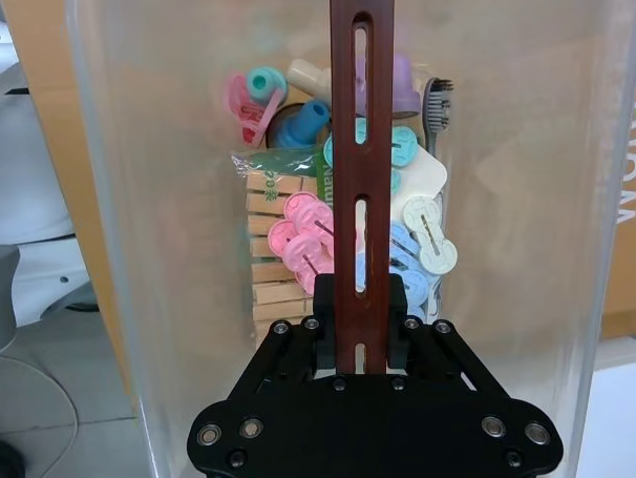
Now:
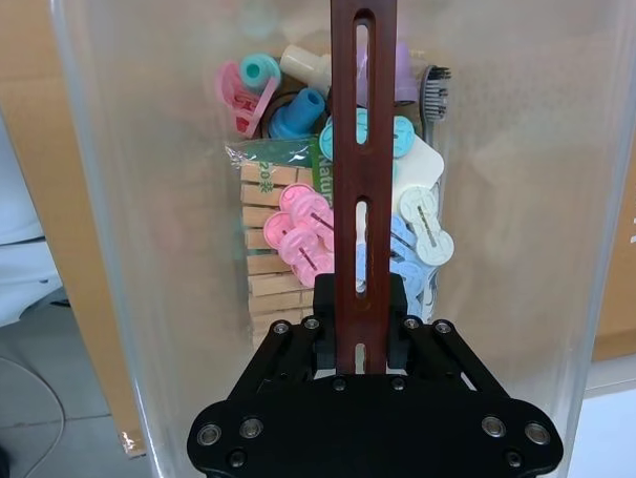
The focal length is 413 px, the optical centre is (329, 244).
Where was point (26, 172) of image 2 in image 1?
[63, 169]
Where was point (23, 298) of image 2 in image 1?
[45, 297]
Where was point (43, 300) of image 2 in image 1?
[62, 301]
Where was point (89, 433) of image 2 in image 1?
[101, 436]
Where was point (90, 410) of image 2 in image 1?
[103, 413]
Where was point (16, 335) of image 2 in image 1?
[34, 339]
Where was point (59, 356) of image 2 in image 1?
[74, 360]
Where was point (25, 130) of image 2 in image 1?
[64, 133]
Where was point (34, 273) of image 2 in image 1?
[59, 269]
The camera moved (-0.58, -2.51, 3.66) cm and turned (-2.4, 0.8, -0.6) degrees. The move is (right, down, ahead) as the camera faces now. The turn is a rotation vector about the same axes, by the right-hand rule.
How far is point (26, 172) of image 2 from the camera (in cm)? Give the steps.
In image 1: (63, 169)
Lens distortion: small
Without the rotation = (63, 169) rotated by (2.4, -0.8, 0.6) degrees = (53, 147)
Disparity in x = 53 - 26 = 27 px
Pixels from centre = 53 - 329 = -276 px
Depth = (focal length * move right - pixels from centre * move ahead) / disparity = (413 * (-0.58) - (-276) * 3.66) / 27 = (-239.54 - (-1010.16)) / 27 = 770.62 / 27 = 28.5 cm
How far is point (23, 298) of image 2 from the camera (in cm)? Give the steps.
In image 1: (45, 297)
Lens distortion: small
Without the rotation = (45, 297) rotated by (2.4, -0.8, 0.6) degrees = (37, 277)
Disparity in y = 277 - 298 = -21 px
Pixels from centre = 277 - 244 = 33 px
Depth = (focal length * move down - pixels from centre * move ahead) / disparity = (413 * (-2.51) - 33 * 3.66) / (-21) = (-1036.63 - 120.78) / (-21) = -1157.41 / (-21) = 55.1 cm
